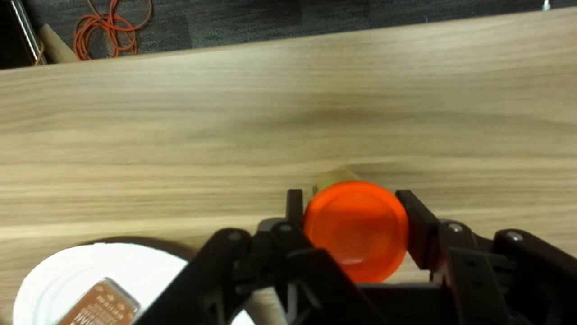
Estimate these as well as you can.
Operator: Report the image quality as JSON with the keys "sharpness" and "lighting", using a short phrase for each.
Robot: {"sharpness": "slightly soft", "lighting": "bright enough to see clearly"}
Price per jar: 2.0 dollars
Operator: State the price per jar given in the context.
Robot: 2.0 dollars
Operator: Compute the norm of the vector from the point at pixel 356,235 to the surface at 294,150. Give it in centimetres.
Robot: 9.5 cm.
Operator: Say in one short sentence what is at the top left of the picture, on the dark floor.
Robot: It is a loosely coiled orange cord.
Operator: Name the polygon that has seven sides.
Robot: A heptagon
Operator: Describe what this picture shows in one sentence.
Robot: A black robotic gripper holds a container with an orange-red lid above a wood-grain table, with a white round object at the lower left and an orange cord on the dark floor beyond.
